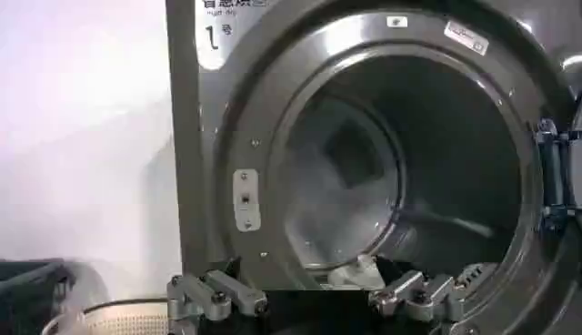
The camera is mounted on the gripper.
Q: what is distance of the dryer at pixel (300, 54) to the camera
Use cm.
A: around 16.6 cm
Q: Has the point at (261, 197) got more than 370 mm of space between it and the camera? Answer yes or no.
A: no
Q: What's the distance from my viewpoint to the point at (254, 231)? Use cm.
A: around 16.1 cm
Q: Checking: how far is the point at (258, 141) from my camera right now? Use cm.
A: around 16.2 cm
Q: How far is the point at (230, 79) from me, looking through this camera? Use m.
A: around 0.155 m
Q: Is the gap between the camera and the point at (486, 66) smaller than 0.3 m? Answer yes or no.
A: yes
